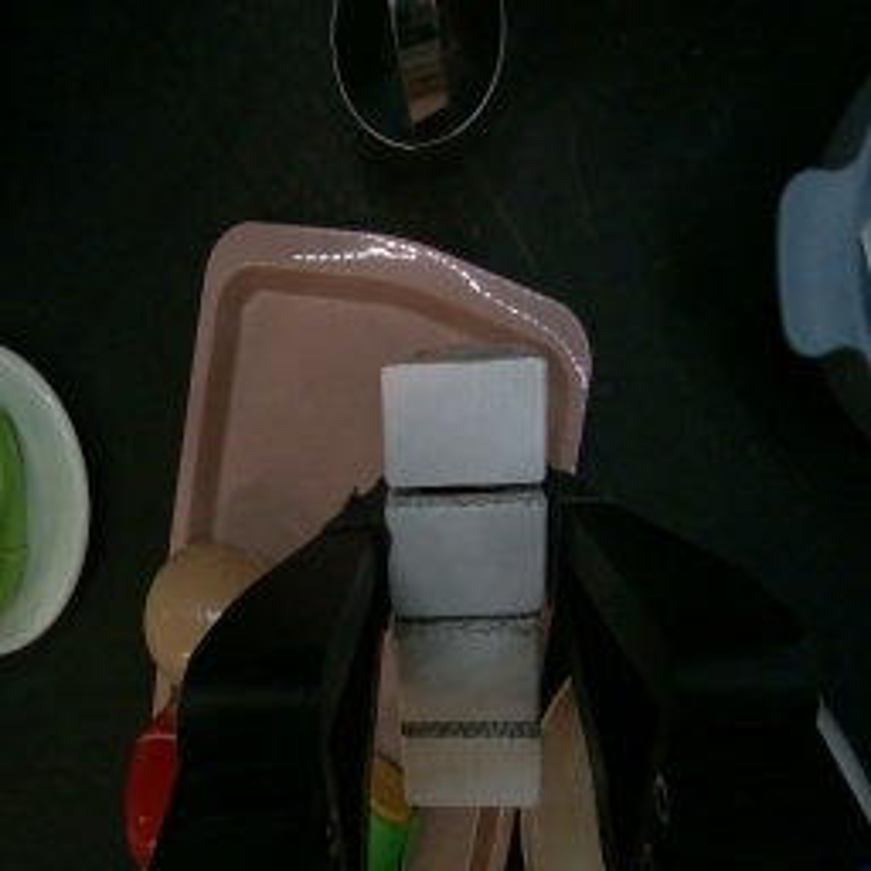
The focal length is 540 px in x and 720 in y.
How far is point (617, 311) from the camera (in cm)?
20.3
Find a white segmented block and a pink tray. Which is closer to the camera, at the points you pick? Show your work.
White segmented block: pixel (450, 668), depth ≈ 11.5 cm
Pink tray: pixel (297, 331), depth ≈ 20.8 cm
Depths: 11.5 < 20.8
Closer to the camera: white segmented block
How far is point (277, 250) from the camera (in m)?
0.20
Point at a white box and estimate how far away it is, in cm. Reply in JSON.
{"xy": [471, 416], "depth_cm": 10.8}
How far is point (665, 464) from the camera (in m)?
0.20
